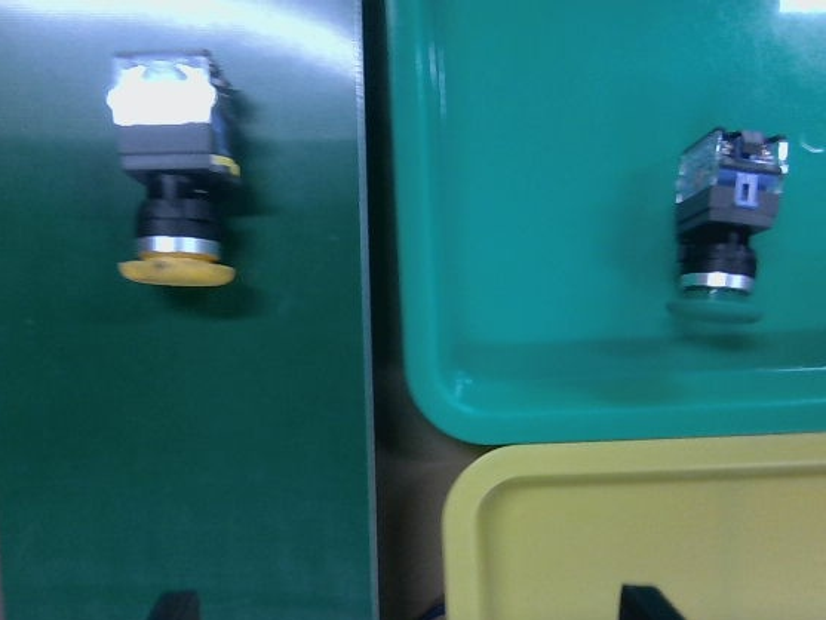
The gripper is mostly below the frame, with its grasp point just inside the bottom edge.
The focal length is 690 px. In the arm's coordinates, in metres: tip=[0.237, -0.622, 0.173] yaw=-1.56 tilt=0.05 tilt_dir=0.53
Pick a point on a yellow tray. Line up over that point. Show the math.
Yellow tray: pixel (715, 519)
Going straight down, the gripper lands at: (390, 460)
Gap right in the picture ≈ 0.155 m
Gap up in the picture ≈ -0.031 m
Picture right, in the arm's axes = (cos(yaw), sin(yaw)) = (cos(-1.56), sin(-1.56)) = (0.011, -1.000)
Picture up, in the arm's axes = (-sin(yaw), cos(yaw)) = (1.000, 0.011)
Move = gap right × picture right + gap up × picture up = 0.155 × (0.011, -1.000) + (-0.031) × (1.000, 0.011) = (-0.029, -0.155) m
New position = tip + move = (0.237, -0.622) + (-0.029, -0.155) = (0.208, -0.777) m
Length of the move = √((-0.029)² + (-0.155)²) = 0.158 m
Lined up before moving (within 0.02 m)? 0.158 ≥ 0.02, so no
